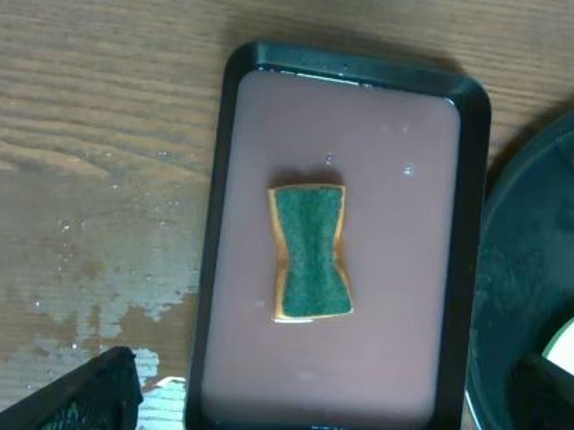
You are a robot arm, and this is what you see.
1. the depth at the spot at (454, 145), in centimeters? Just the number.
34.4
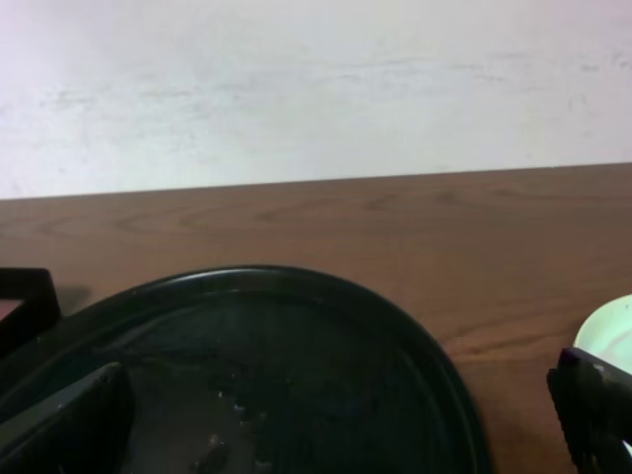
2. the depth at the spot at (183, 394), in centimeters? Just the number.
30.8
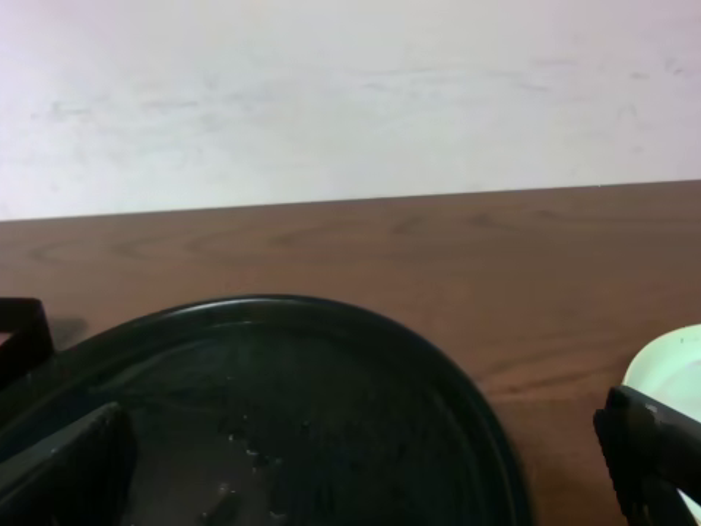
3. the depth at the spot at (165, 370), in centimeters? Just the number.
36.3
